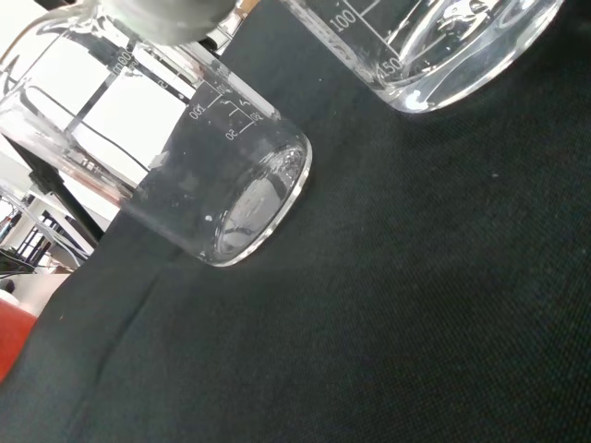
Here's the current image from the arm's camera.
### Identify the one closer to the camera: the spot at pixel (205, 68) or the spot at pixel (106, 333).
spot at pixel (205, 68)

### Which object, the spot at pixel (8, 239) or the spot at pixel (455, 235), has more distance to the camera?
spot at pixel (8, 239)

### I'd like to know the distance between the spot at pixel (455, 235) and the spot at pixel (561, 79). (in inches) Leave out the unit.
1.7

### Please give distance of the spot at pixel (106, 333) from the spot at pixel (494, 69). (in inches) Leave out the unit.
9.0

